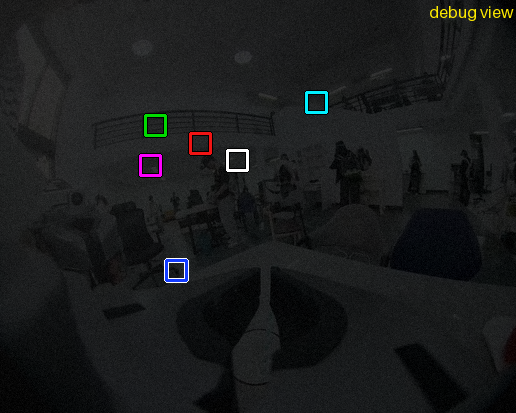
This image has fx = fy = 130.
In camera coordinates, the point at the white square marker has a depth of 5.39 meters.
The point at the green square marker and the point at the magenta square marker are 1.38 meters apart.
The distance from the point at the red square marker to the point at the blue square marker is 3.38 meters.
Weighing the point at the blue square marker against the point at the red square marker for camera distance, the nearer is the point at the blue square marker.
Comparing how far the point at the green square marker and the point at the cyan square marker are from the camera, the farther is the point at the cyan square marker.
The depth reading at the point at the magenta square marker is 3.69 meters.
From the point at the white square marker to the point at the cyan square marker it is 5.16 meters.
